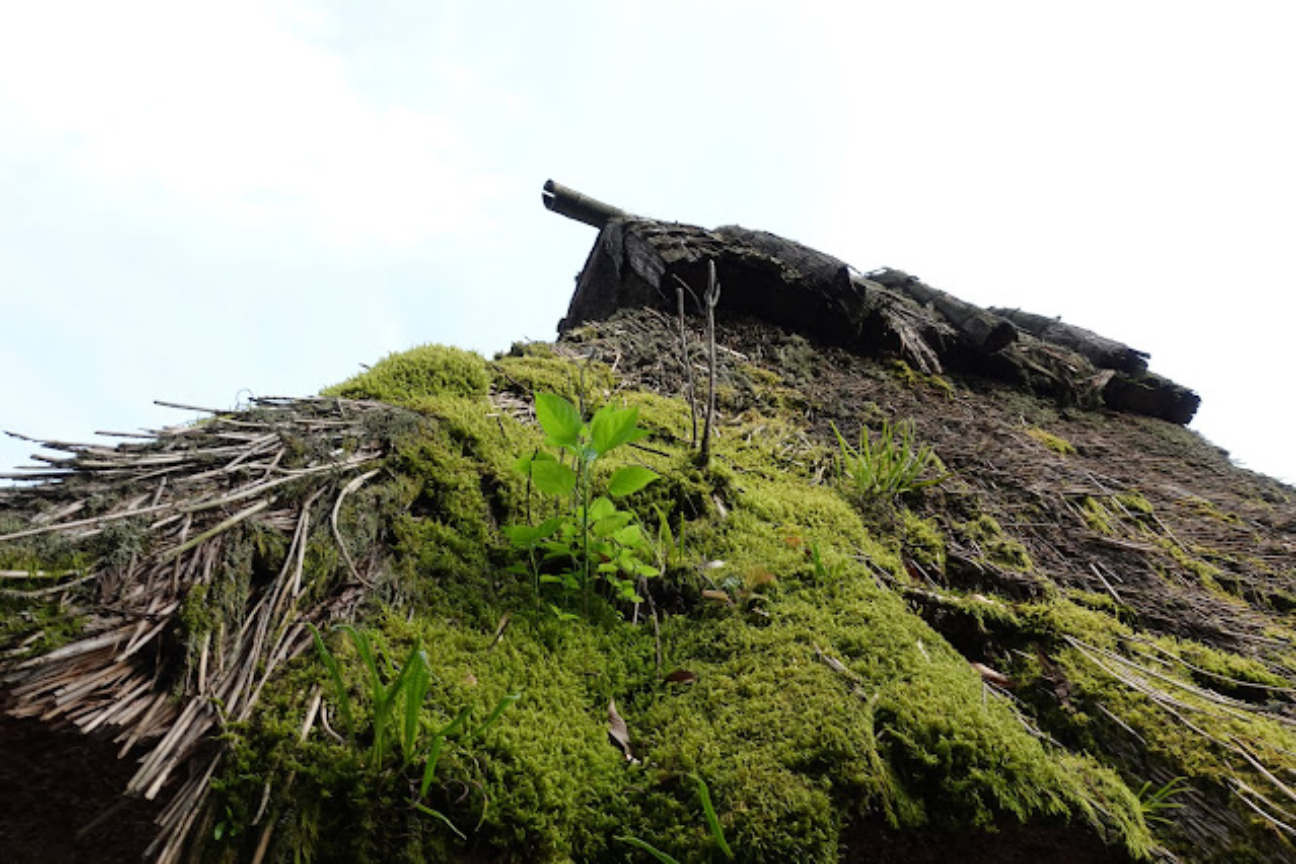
Hey, which is nearer the camera, the small plant on roof located at x=587, y=514 or pixel x=222, y=700? Pixel x=222, y=700.
i need the depth for pixel x=181, y=710
Measure in inches. Round it. 21 inches.
So is pixel x=72, y=583 further from the camera than 10 inches, would you say? Answer yes or no. Yes.
Work out how far pixel x=181, y=710 is from the small plant on roof located at x=587, y=514. Measure in inches. Round it. 14 inches.
Give me the range from the camera to pixel x=660, y=680. Measure in inches. Round it. 29 inches.
Please estimate how far pixel x=72, y=583 lies from pixel x=660, y=680. Measure in inches. Round it. 20 inches.
